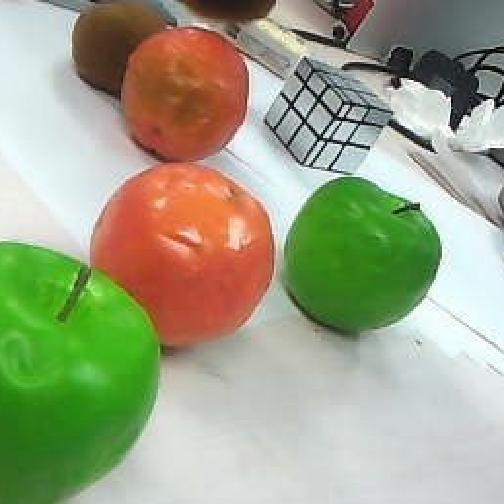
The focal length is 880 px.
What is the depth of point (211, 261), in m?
0.34
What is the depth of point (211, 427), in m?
0.36
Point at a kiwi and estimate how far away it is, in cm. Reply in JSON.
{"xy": [108, 34], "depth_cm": 53.2}
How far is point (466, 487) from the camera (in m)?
0.42
